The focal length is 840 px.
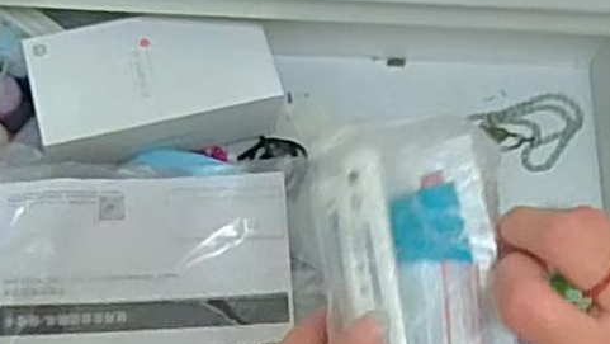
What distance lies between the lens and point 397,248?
1.142 feet

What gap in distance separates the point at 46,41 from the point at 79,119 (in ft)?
0.223

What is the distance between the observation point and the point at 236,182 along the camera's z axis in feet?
1.996

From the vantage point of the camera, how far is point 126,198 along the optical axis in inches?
23.24

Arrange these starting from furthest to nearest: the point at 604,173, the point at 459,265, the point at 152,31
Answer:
the point at 604,173, the point at 152,31, the point at 459,265

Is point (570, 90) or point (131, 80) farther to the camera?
point (570, 90)

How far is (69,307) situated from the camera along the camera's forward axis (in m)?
0.559

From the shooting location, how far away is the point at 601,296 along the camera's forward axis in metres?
0.316

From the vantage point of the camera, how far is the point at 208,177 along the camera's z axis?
0.609 metres

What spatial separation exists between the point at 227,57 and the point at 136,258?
0.166m

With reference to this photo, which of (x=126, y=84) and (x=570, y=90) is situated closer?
(x=126, y=84)

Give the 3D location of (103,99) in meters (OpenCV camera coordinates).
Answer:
(-0.149, -0.053, 0.608)

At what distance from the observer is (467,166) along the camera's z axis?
0.356 metres

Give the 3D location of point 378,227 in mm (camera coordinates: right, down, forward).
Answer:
(30, 23, 354)

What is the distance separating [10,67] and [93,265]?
0.626ft

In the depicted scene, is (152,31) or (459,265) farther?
(152,31)

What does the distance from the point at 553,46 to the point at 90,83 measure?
398 mm

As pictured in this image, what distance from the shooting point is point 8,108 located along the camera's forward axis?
0.652 m

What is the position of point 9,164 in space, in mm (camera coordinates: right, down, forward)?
(-227, -6, 627)

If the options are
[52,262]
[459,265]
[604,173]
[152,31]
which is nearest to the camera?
[459,265]

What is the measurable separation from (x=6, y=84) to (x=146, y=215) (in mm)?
172

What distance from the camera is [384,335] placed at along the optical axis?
1.119 feet

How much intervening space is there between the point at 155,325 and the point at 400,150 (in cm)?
27.7
